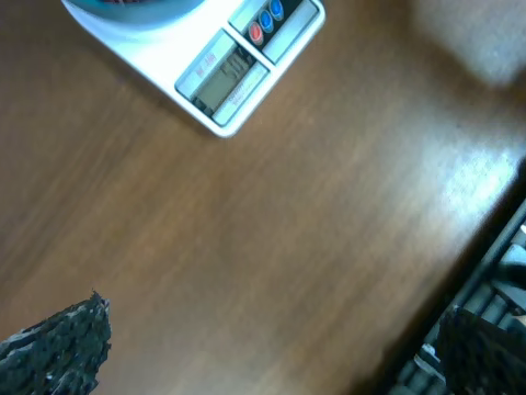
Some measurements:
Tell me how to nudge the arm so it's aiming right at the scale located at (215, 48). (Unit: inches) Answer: 2.2 in to the left / 2.1 in up
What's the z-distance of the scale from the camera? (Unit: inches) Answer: 12.0 in
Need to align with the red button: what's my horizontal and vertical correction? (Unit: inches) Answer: 0.8 in to the left / 2.6 in up
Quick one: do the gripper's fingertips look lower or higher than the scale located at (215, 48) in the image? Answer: lower
